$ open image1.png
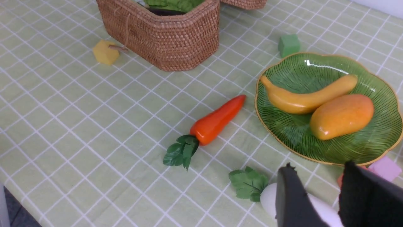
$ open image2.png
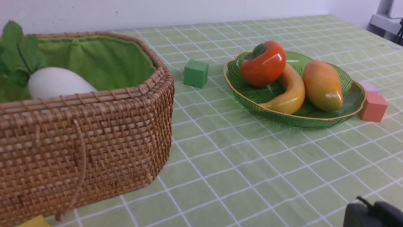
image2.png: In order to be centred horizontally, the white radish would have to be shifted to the right.
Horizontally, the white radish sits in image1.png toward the right.
